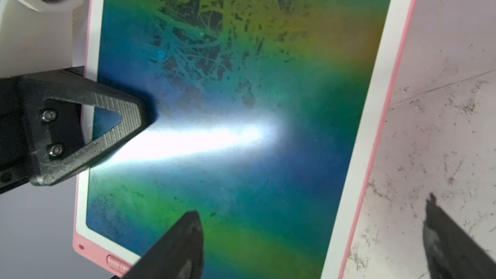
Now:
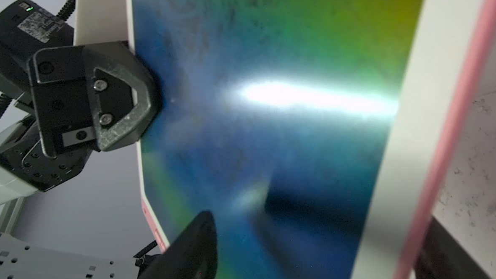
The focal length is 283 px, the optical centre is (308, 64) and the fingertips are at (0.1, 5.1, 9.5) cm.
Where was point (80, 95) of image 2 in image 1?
[10, 131]
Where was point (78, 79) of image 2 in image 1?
[13, 112]
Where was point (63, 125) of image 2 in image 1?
out of view
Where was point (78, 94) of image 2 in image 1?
[8, 130]
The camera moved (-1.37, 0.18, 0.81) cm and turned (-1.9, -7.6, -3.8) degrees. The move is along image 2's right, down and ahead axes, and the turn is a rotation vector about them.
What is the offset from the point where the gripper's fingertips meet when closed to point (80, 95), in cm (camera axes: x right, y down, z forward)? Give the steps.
Same point in image 1: (10, 131)
Lens distortion: small
With the camera's turn undone = (10, 131) rotated by (1.9, 7.6, 3.8) degrees = (78, 98)
Disparity in y = 98 - 95 = 3 px, too small to triangulate
Depth by eye: about 20.2 cm
Right of the camera = (x - centre x) * depth / focal length = (80 - 308) * 20.2 / 283 = -16.3 cm
Down from the camera = (y - centre y) * depth / focal length = (95 - 64) * 20.2 / 283 = 2.2 cm
From the fingertips = (right, down, depth) - fingertips = (-16.3, 2.2, 20.2) - (0.1, 5.1, 9.5) = (-16.4, -2.9, 10.7) cm
Between the fingers? no
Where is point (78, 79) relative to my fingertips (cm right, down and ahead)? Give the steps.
Same point in image 1: (13, 112)
Lens distortion: small
With the camera's turn undone = (13, 112) rotated by (1.9, 7.6, 3.8) degrees = (81, 81)
Disparity in x = 81 - 78 = 3 px, too small to triangulate
Depth by eye: about 19.9 cm
Right of the camera = (x - centre x) * depth / focal length = (78 - 308) * 19.9 / 283 = -16.2 cm
Down from the camera = (y - centre y) * depth / focal length = (79 - 64) * 19.9 / 283 = 1.1 cm
From the fingertips = (right, down, depth) - fingertips = (-16.2, 1.1, 19.9) - (0.1, 5.1, 9.5) = (-16.3, -4.0, 10.4) cm
Between the fingers? no
